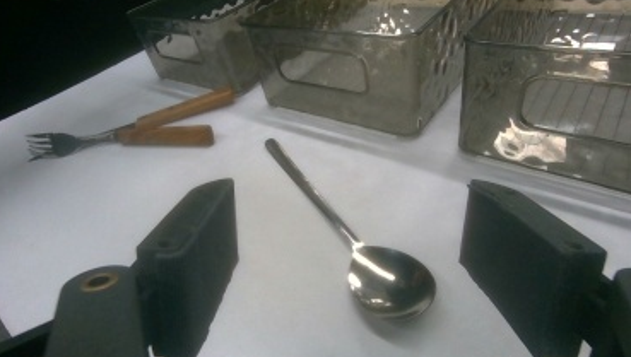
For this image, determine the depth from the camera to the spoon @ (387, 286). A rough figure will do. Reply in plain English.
Looks like 166 mm.
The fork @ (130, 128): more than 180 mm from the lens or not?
Yep.
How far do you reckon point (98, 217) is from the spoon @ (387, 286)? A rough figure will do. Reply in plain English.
About 215 mm, straight-line.
